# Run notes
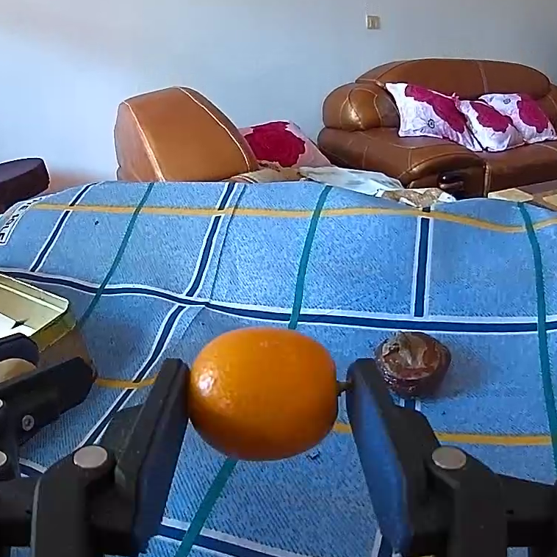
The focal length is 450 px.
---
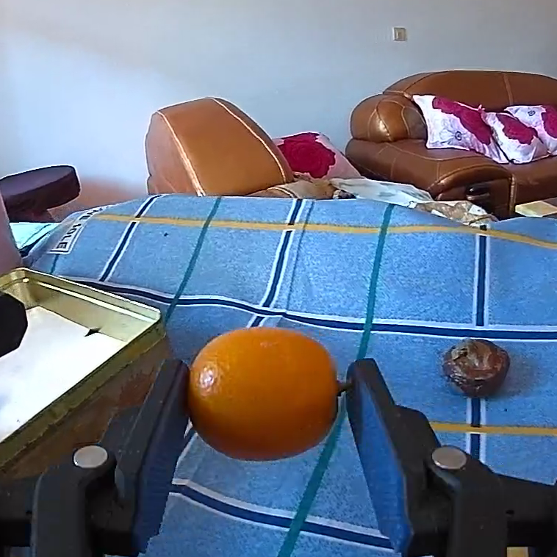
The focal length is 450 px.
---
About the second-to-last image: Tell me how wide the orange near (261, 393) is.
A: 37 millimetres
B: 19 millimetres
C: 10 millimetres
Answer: A
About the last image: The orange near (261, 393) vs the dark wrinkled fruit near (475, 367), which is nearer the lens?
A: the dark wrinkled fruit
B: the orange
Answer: B
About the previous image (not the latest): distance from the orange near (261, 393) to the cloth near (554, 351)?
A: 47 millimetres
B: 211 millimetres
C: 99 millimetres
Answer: B
